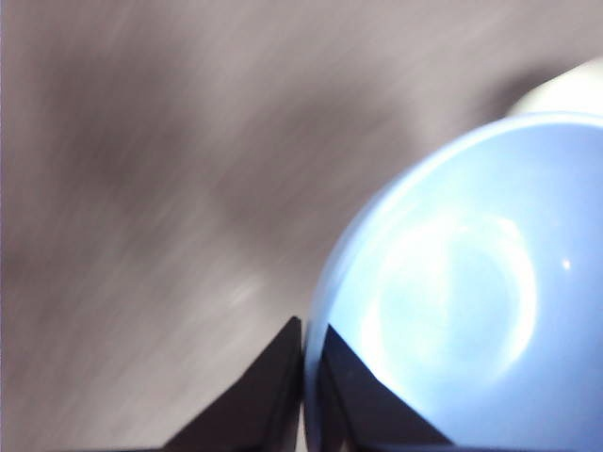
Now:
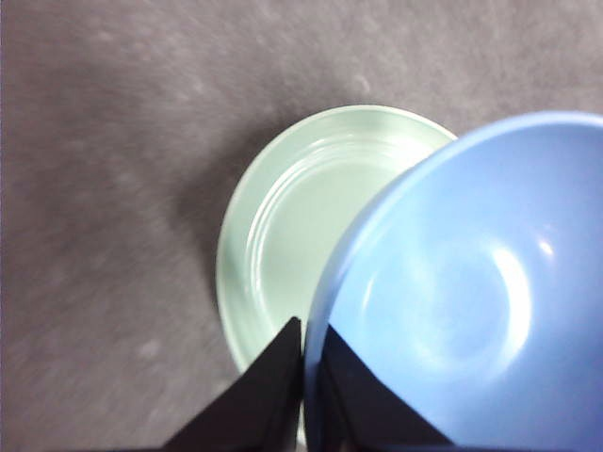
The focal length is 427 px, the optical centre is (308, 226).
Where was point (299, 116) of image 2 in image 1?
[533, 82]
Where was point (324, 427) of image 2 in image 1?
on the gripper
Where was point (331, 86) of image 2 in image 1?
[559, 66]
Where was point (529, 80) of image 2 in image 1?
out of view
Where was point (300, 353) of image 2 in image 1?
on the gripper
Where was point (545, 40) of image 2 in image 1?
out of view
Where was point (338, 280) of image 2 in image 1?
moved
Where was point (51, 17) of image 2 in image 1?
out of view
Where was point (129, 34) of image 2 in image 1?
out of view
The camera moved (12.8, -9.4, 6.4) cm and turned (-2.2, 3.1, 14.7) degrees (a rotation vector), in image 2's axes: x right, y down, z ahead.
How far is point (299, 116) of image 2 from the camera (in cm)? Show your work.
Same point in image 1: (533, 82)
Lens distortion: small
Corrected for the turn = (533, 82) rotated by (2.2, -3.1, -14.7) degrees = (463, 18)
Shift in x = 463 - 299 = 164 px
Pixels from centre = 463 - 308 = 155 px
Depth = (focal length * move right - pixels from centre * move ahead) / shift = (427 * 12.8 - 155 * 6.4) / 164 = (5465.6 - 992) / 164 = 4473.6 / 164 = 27.3 cm
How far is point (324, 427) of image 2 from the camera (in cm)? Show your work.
Same point in image 1: it moves with the camera, so can't triangulate
Depth ~ 10.0 cm
